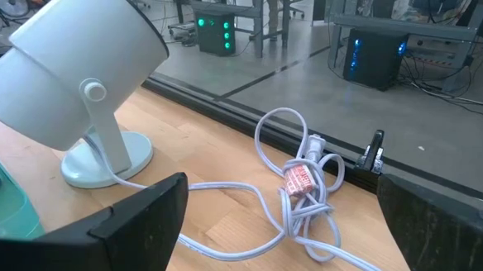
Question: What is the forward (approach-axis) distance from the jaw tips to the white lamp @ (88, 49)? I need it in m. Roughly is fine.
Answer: The remaining forward travel before the fingers are even with the white lamp @ (88, 49) is 0.16 m.

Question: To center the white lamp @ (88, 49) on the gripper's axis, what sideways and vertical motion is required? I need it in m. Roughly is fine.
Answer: In the wrist camera view, aligning the jaws with the white lamp @ (88, 49) takes a move of 0.16 m to the left and 0.06 m up.

